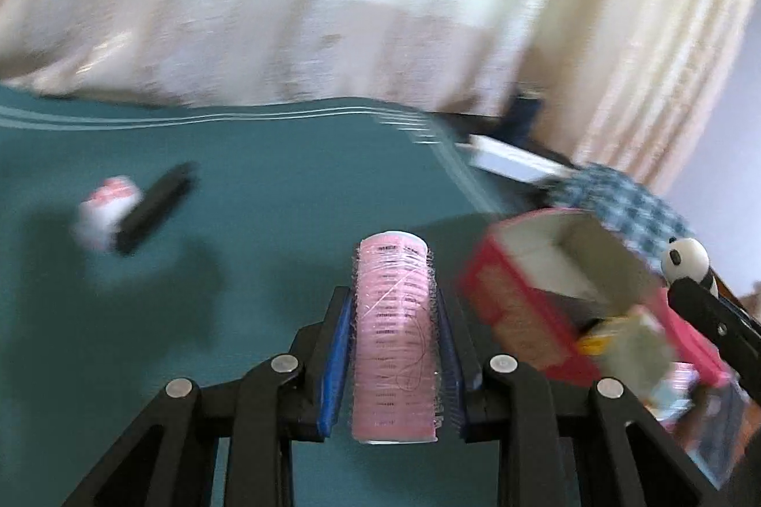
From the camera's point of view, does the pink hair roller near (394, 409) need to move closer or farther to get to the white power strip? farther
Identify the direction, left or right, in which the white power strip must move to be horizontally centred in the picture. left
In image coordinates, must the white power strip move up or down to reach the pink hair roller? down
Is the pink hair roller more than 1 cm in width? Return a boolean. true
